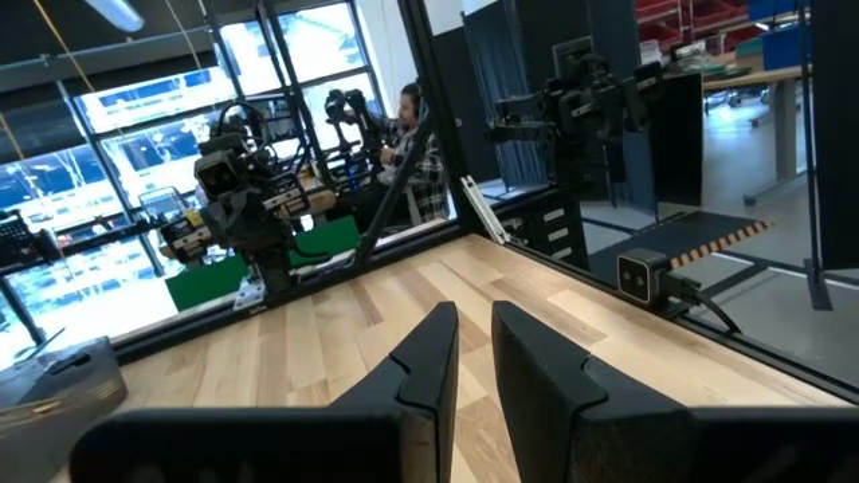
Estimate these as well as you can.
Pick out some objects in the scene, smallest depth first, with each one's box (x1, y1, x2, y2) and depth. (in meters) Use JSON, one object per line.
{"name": "small black camera", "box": [617, 248, 672, 307], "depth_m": 0.423}
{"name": "wooden workbench", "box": [121, 235, 844, 482], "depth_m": 0.554}
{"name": "black drawer cabinet", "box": [501, 197, 589, 270], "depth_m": 0.889}

